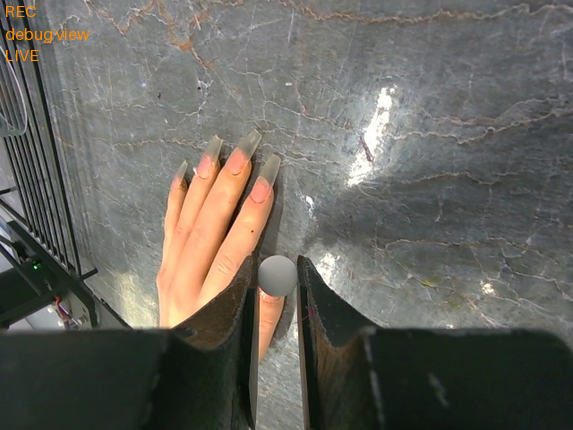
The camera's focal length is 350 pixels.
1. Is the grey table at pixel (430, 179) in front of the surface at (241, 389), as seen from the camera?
No.
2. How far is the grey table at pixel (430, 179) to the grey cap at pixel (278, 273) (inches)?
Around 2.5 inches.
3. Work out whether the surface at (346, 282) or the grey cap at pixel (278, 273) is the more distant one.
The surface at (346, 282).
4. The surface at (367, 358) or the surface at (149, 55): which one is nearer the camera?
The surface at (367, 358).
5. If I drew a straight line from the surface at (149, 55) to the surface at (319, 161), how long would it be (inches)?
Around 4.3 inches.
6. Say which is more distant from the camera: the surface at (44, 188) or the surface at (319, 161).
The surface at (44, 188).
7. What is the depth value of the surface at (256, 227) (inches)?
Around 6.5 inches.
